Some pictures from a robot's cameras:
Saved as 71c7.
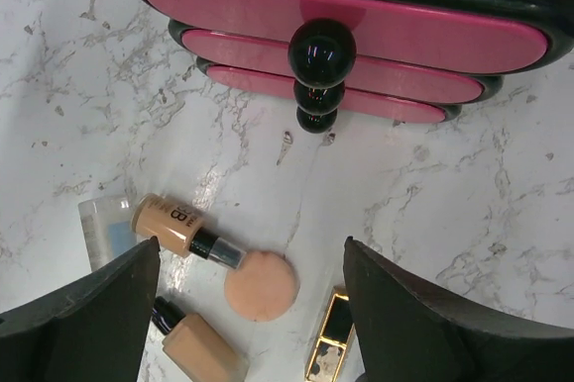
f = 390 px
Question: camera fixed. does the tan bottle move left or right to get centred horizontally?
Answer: right

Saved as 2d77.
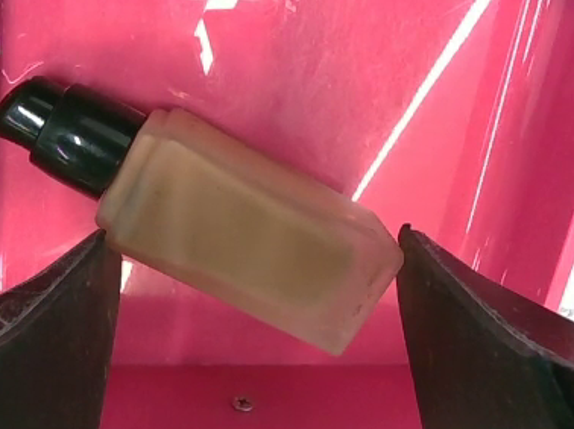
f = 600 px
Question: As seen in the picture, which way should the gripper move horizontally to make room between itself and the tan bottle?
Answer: right

